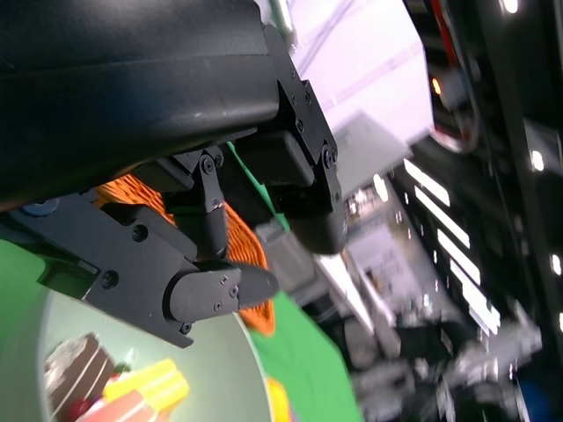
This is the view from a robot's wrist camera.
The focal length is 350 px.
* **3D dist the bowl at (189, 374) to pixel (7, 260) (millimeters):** 176
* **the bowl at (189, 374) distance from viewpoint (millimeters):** 315
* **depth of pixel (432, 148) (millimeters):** 5339
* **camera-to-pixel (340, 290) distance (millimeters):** 1319
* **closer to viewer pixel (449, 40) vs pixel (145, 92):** pixel (145, 92)
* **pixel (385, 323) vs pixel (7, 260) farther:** pixel (385, 323)
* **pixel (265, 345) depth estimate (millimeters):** 554
